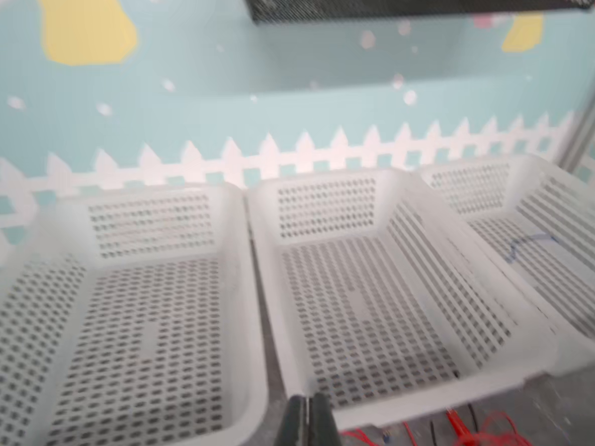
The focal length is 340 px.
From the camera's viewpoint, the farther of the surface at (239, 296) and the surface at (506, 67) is the surface at (506, 67).
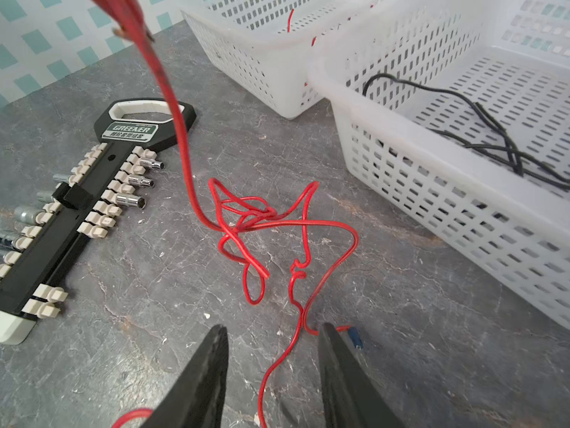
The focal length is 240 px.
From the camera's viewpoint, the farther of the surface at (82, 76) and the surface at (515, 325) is the surface at (82, 76).
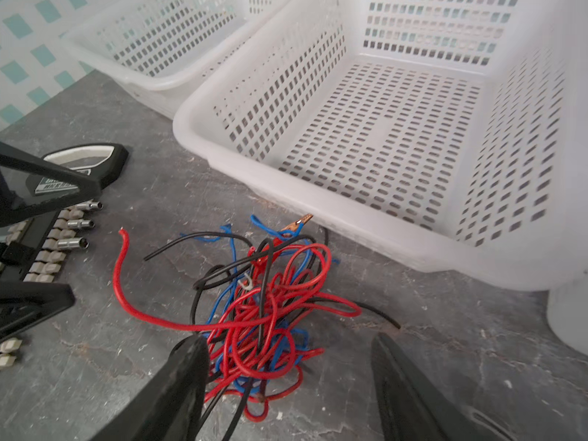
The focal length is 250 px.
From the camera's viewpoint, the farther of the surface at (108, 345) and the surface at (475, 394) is the surface at (108, 345).
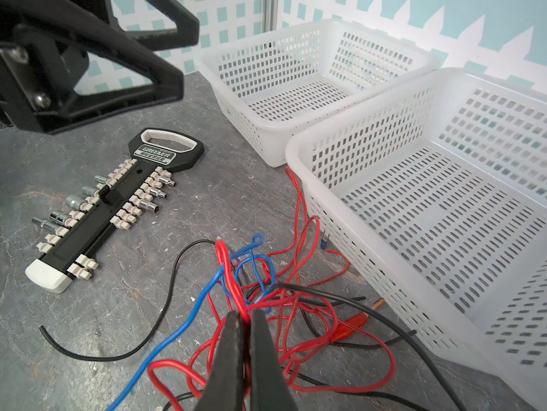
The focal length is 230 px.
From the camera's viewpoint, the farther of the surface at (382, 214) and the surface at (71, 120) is the surface at (382, 214).
